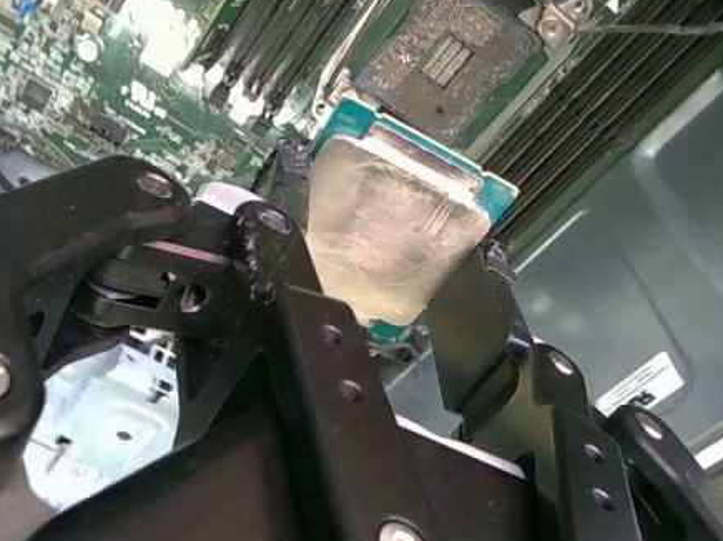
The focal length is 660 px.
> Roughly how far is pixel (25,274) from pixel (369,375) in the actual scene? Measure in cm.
Approximately 4.3cm
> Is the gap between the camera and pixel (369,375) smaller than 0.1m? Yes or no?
Yes
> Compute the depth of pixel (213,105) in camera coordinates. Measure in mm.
Approximately 278mm
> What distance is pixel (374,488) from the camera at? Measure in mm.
Approximately 67mm
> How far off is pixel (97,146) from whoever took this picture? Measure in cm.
Approximately 28.9cm
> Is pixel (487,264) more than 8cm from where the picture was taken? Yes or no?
Yes
